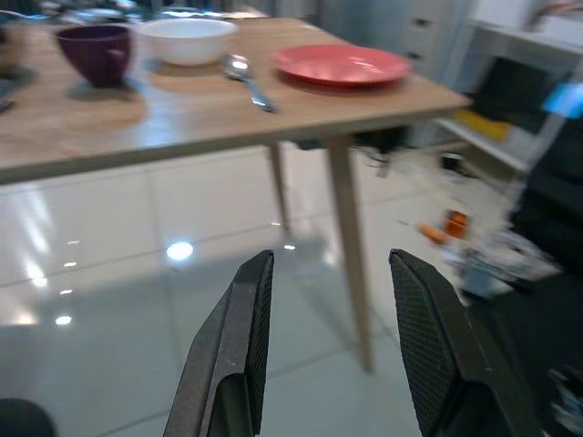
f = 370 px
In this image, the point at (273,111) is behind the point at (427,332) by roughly 385 millimetres.
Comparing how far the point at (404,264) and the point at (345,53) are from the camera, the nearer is the point at (404,264).
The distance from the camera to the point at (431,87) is 558 millimetres.
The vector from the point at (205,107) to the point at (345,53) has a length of 324 millimetres.
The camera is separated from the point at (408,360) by 93 millimetres.
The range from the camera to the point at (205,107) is 472 millimetres.
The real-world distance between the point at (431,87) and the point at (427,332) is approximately 557 millimetres.
